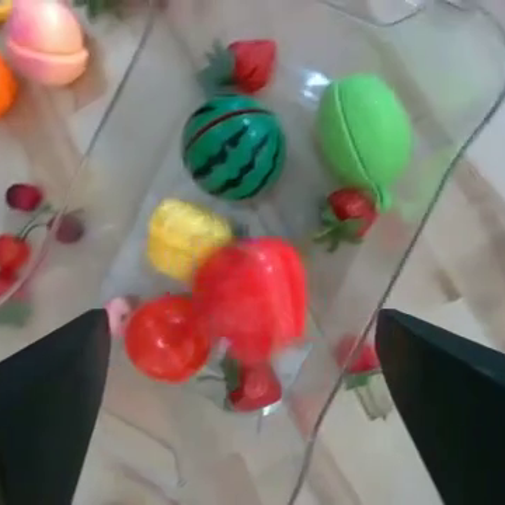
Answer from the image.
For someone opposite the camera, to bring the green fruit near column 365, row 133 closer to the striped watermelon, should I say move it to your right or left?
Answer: right
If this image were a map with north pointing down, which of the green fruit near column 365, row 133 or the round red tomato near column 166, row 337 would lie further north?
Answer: the round red tomato
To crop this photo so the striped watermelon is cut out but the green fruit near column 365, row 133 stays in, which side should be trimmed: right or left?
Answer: left
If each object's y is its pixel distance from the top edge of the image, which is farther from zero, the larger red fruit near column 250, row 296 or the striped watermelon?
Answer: the larger red fruit
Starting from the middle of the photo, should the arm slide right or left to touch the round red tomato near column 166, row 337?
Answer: left
